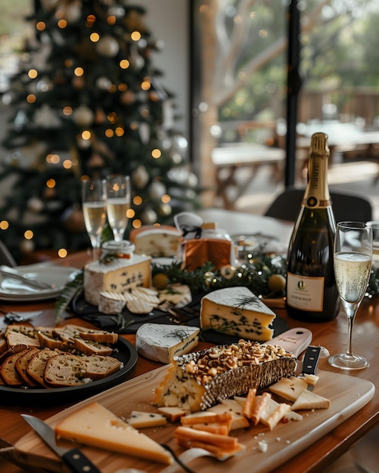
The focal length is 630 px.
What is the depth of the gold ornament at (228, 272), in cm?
164.9
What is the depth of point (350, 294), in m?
1.219
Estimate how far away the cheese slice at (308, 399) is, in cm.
101.1
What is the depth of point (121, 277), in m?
1.563
